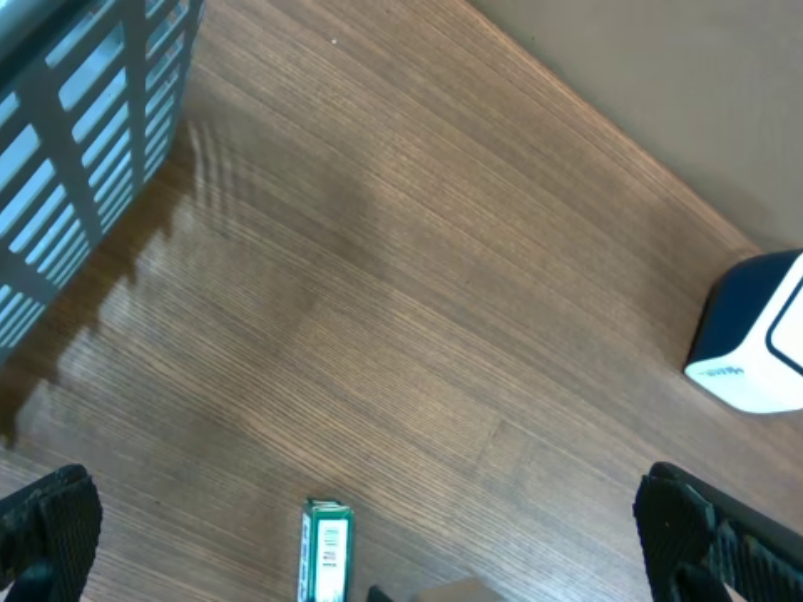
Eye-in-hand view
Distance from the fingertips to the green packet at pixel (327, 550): 25.1 centimeters.
